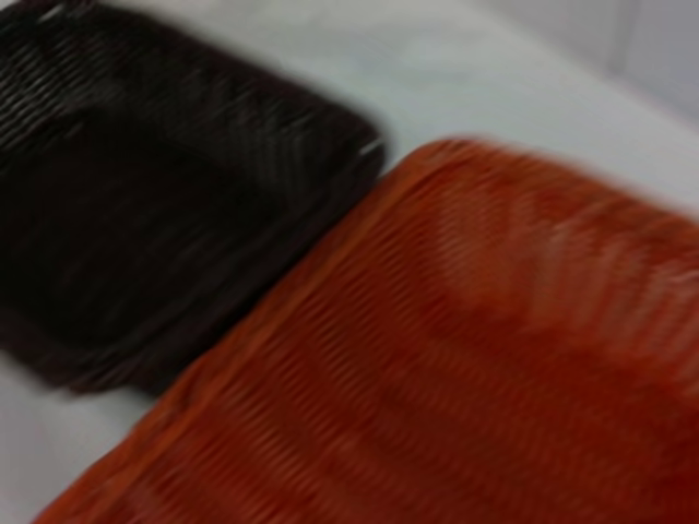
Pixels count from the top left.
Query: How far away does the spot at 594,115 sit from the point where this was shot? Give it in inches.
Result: about 17.3 inches
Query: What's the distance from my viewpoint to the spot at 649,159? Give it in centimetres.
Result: about 40.4 centimetres
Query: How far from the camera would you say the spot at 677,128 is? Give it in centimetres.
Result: about 42.1 centimetres
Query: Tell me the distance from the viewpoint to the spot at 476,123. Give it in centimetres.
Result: about 43.5 centimetres
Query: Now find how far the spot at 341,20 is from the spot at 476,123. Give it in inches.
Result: about 6.3 inches
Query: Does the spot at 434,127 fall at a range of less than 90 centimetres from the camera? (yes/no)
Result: yes
